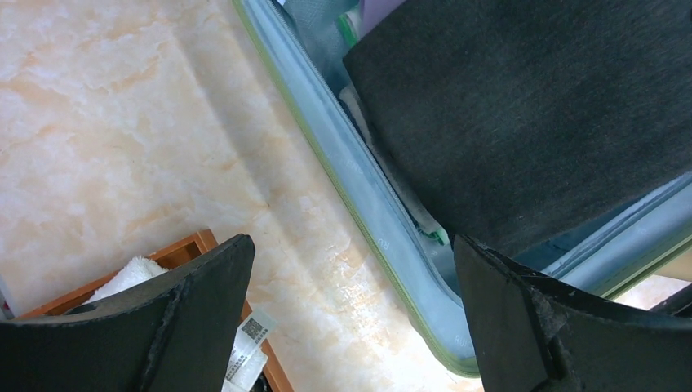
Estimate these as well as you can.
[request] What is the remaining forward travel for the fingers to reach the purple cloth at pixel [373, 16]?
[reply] About 252mm.
